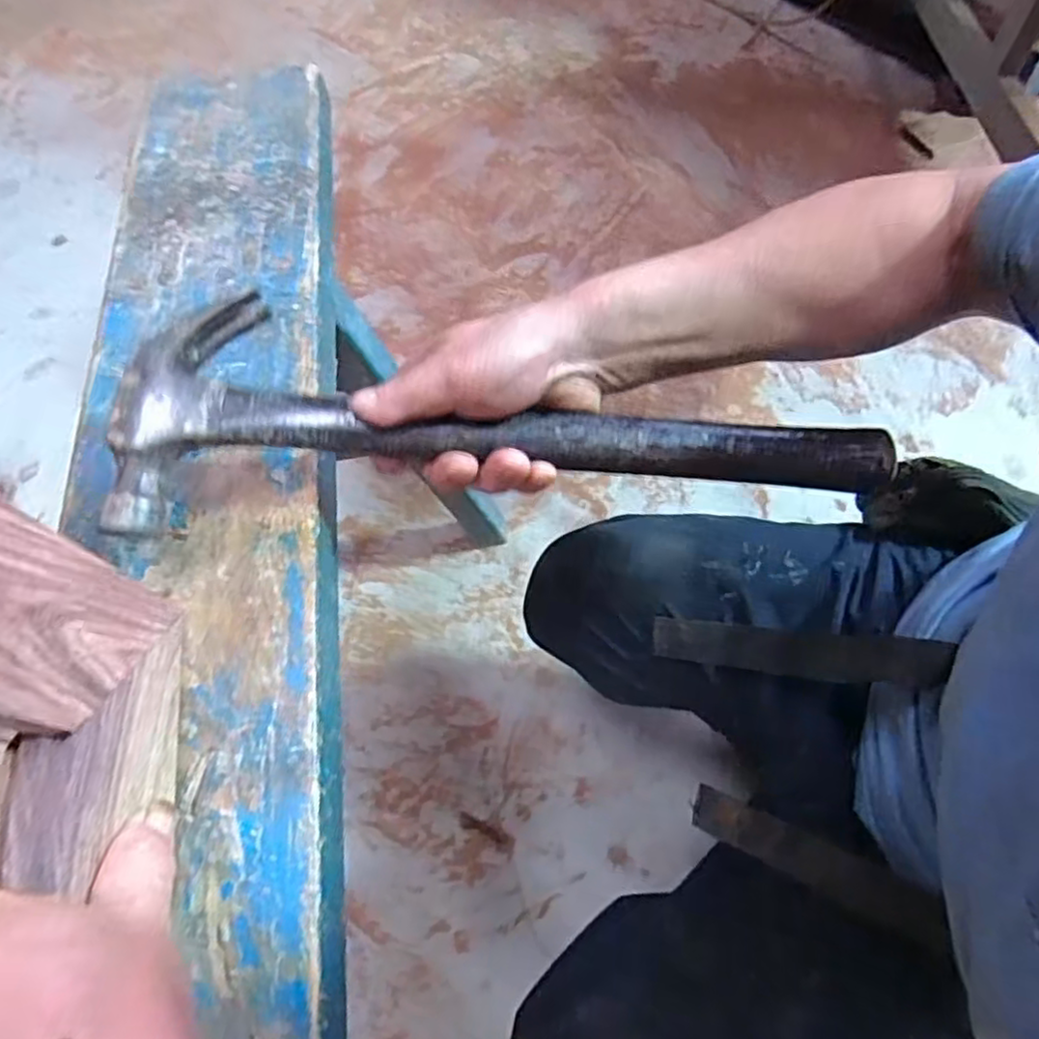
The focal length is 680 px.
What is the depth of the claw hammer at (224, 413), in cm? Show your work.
Opposite edges: (106, 498), (898, 453)
Actual size across the line of sight ≈ 42.4 cm
Apparent size = √((898 − 106)² + (498 − 453)²) = 793 px
Distance = focal length × actual size / apparent size = 680 × 42.4 / 793 = 36.4 cm
